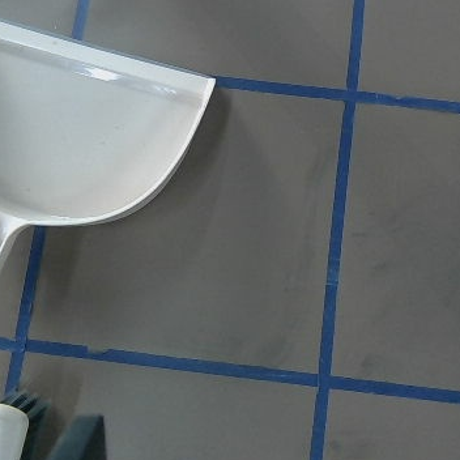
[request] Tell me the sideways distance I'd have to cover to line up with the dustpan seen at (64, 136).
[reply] Around 6.4 inches to the left.
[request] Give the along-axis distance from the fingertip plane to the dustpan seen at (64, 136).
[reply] Roughly 14.1 inches ahead of the tips.
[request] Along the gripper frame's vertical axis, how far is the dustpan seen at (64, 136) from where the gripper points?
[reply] Go 3.3 inches up.
